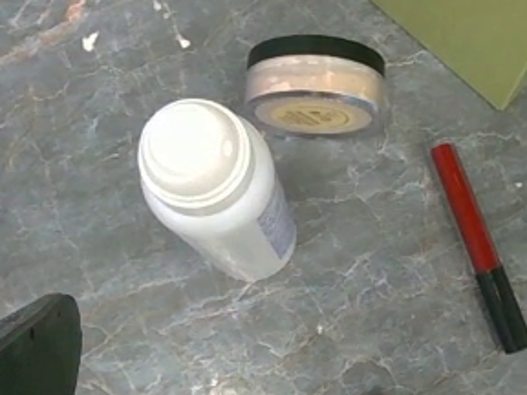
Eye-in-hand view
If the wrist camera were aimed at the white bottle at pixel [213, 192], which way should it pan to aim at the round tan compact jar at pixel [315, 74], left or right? Right
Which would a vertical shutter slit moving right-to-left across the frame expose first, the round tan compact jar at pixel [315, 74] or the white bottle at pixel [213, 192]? The round tan compact jar
